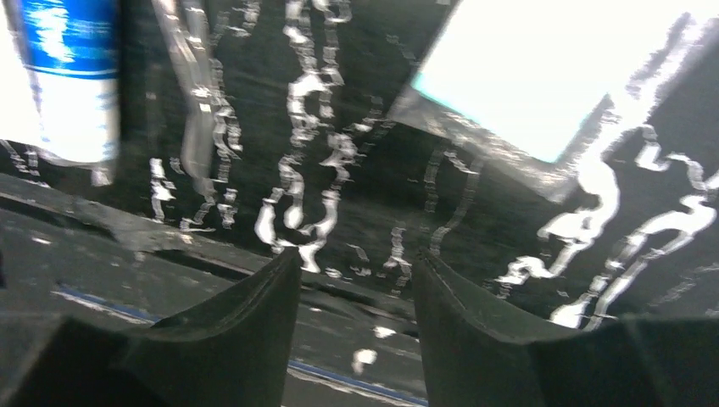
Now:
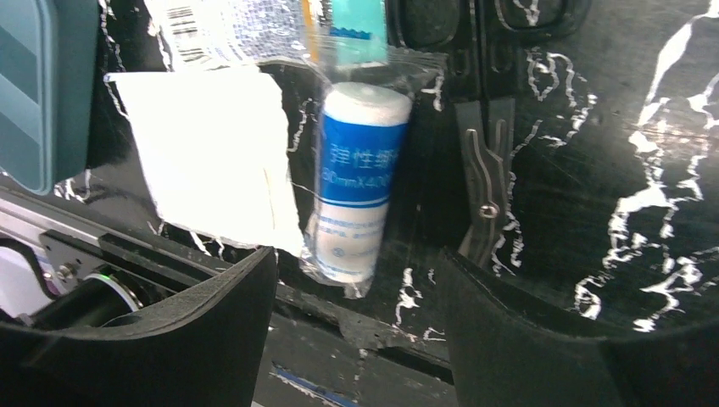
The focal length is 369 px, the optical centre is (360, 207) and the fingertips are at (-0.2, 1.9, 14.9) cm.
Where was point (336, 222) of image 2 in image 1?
[49, 91]
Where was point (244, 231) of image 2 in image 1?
out of view
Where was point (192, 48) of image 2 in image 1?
out of view
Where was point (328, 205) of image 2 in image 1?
[37, 73]
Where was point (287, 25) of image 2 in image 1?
out of view
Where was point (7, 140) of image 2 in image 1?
out of view
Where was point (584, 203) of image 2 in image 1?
[270, 88]
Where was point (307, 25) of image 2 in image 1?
out of view
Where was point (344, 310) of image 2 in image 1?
[112, 210]
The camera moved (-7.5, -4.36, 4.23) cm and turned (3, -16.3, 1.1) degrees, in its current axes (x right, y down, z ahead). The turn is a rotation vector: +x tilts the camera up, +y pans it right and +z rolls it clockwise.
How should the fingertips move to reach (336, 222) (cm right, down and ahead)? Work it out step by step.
Same point in image 1: (49, 91)
Lens distortion: small
Corrected for the turn = (49, 91) rotated by (-3, 16.3, -1.1) degrees = (198, 133)
Shift in x = 198 - 336 = -138 px
Pixels from centre = 198 - 360 = -162 px
Depth = (focal length * move right - pixels from centre * move ahead) / shift = (369 * (-7.5) - (-162) * 4.23) / (-138) = (-2767.5 - (-685.26)) / (-138) = -2082.24 / (-138) = 15.1 cm
Right of the camera = (x - centre x) * depth / focal length = (336 - 360) * 15.1 / 369 = -1.0 cm
Down from the camera = (y - centre y) * depth / focal length = (222 - 207) * 15.1 / 369 = 0.6 cm
From the fingertips = (right, down, depth) - fingertips = (-1.0, 0.6, 15.1) - (-0.2, 1.9, 14.9) = (-0.8, -1.3, 0.2) cm
Between the fingers? maybe
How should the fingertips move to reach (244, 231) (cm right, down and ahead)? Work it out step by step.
Same point in image 1: out of view, so can't triangulate
Estimated depth ≈ 21.5 cm
Right of the camera = (x - centre x) * depth / focal length = (244 - 360) * 21.5 / 369 = -6.8 cm
Down from the camera = (y - centre y) * depth / focal length = (231 - 207) * 21.5 / 369 = 1.4 cm
From the fingertips = (right, down, depth) - fingertips = (-6.8, 1.4, 21.5) - (-0.2, 1.9, 14.9) = (-6.6, -0.5, 6.6) cm
Between the fingers? no
